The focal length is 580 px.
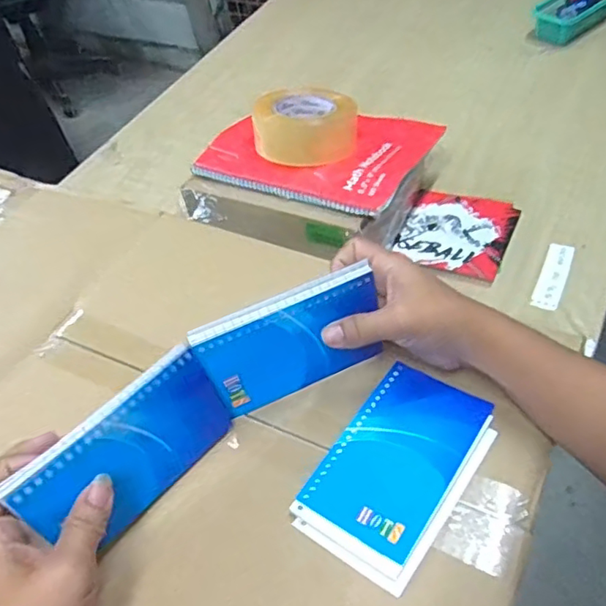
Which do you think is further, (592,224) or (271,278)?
(592,224)

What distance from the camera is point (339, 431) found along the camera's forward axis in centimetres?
40.3

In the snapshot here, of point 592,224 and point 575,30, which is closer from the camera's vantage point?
point 592,224

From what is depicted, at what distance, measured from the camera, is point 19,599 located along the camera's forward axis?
0.942 feet

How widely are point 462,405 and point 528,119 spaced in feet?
2.34

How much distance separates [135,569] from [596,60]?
43.88 inches

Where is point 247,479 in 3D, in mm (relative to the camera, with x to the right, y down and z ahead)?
(-37, 122, 390)

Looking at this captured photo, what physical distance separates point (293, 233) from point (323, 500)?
1.434 feet

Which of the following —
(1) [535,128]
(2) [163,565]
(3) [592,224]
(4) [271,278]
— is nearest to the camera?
(2) [163,565]

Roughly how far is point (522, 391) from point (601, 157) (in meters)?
0.64

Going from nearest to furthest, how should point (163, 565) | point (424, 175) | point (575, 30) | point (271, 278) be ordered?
1. point (163, 565)
2. point (271, 278)
3. point (424, 175)
4. point (575, 30)

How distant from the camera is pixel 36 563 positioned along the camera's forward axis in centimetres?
30.4

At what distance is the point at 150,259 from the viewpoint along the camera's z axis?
561 mm

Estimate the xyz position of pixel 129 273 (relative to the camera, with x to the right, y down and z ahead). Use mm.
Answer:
(-157, -23, 553)

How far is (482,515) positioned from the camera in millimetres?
351

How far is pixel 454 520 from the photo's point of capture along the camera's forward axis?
13.89 inches

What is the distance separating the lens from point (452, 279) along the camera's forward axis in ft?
2.37

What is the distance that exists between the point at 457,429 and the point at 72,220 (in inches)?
17.46

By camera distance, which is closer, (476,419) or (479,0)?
(476,419)

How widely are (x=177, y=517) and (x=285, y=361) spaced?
128 mm

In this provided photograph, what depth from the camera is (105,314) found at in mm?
516

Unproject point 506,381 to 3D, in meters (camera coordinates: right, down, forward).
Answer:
(0.137, 0.054, 0.372)

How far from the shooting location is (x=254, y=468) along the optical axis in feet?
1.29
